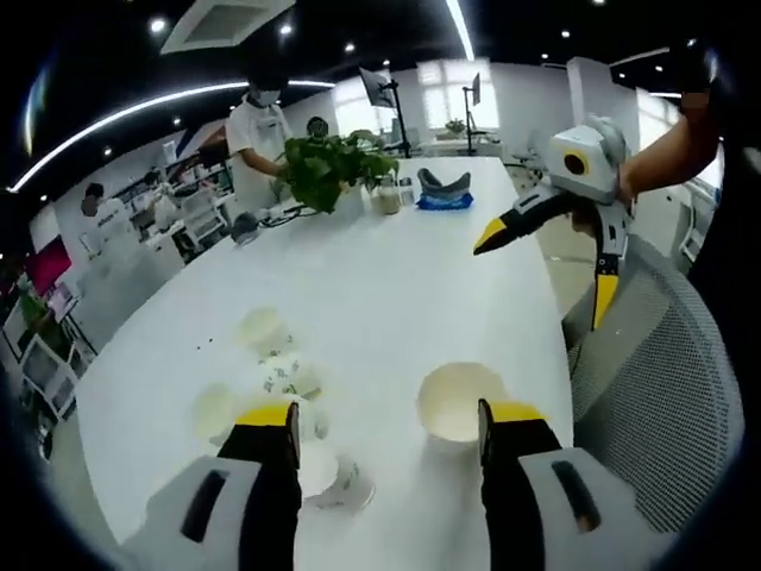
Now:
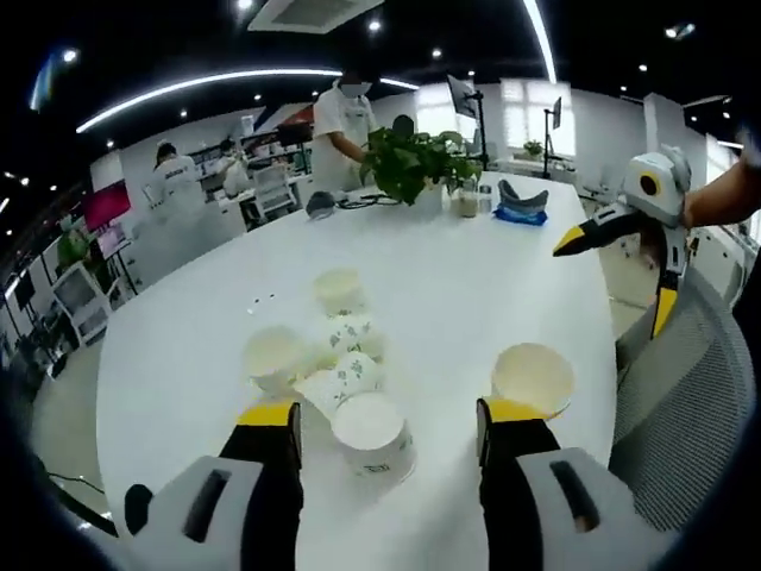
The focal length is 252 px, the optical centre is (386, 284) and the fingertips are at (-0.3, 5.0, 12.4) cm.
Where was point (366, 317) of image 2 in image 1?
[294, 354]
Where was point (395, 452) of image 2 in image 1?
[341, 492]
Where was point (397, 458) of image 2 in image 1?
[347, 494]
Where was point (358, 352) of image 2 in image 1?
[292, 394]
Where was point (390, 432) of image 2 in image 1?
[329, 478]
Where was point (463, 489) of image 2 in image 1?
[424, 506]
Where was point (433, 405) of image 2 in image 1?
[376, 430]
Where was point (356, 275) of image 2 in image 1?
[276, 312]
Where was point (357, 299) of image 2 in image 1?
[282, 336]
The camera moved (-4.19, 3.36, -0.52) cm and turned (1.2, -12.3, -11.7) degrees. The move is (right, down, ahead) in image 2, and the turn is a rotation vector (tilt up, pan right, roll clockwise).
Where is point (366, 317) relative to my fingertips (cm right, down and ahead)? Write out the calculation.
In image 1: (294, 354)
Lens distortion: too large to triangulate
Depth ~ 30.8 cm
Right of the camera = (x - centre x) * depth / focal length = (366 - 386) * 30.8 / 252 = -2.4 cm
Down from the camera = (y - centre y) * depth / focal length = (317 - 284) * 30.8 / 252 = 4.0 cm
Offset = (right, down, depth) - fingertips = (-2.4, 4.0, 30.8) - (-0.3, 5.0, 12.4) = (-2.1, -1.0, 18.4) cm
Between the fingers? no
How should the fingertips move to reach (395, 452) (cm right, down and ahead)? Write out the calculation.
In image 1: (341, 492)
Lens distortion: too large to triangulate
Depth ~ 15.0 cm
Right of the camera ~ 0.7 cm
Down from the camera ~ 12.0 cm
Offset = (right, down, depth) - fingertips = (0.7, 12.0, 15.0) - (-0.3, 5.0, 12.4) = (1.0, 7.0, 2.6) cm
Between the fingers? no
